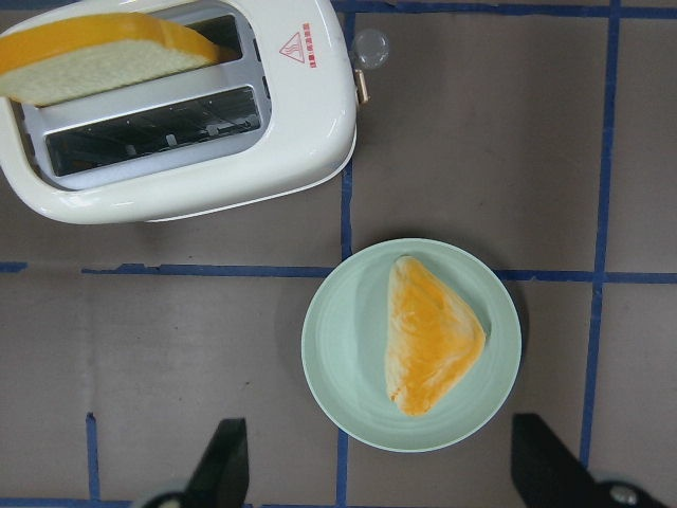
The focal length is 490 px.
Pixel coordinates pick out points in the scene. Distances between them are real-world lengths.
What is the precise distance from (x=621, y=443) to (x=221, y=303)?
41.3cm

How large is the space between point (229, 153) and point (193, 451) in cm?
32.4

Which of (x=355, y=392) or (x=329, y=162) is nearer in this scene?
(x=329, y=162)

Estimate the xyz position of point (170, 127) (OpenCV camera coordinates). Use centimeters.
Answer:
(-12.0, -8.5, 33.7)

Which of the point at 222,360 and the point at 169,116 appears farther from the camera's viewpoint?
the point at 222,360

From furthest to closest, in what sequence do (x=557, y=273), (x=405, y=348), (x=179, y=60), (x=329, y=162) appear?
(x=557, y=273) > (x=405, y=348) > (x=329, y=162) > (x=179, y=60)

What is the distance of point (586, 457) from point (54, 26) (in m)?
0.544

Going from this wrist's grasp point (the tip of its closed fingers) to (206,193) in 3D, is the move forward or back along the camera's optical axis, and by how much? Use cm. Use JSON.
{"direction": "forward", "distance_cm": 14.1}

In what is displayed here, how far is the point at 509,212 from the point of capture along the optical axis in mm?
453

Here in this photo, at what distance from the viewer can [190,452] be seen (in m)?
0.478

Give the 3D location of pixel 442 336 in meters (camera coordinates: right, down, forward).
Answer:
(0.084, 0.073, 0.419)

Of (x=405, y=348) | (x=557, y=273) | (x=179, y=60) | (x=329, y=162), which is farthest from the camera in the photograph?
(x=557, y=273)

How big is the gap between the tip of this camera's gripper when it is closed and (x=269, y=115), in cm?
20.0

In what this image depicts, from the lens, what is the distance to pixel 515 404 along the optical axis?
0.473 m

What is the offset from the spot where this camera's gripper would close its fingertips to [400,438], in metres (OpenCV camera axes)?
(0.042, 0.117, 0.302)

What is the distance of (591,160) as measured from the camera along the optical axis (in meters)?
0.448

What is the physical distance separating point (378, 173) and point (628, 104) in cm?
23.6

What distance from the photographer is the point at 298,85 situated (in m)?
0.286

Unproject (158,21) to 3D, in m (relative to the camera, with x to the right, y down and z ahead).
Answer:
(-0.092, -0.113, 0.240)

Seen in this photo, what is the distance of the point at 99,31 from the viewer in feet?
0.723

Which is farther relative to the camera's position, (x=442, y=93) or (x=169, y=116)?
(x=442, y=93)

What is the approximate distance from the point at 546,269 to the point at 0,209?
0.513m

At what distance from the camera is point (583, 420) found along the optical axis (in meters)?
0.475

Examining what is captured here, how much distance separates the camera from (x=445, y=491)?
482mm

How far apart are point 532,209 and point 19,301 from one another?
1.609 ft

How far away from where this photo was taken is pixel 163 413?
47.4cm

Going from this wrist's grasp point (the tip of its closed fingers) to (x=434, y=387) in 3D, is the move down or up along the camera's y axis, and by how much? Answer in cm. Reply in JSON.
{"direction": "down", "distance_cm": 6.2}
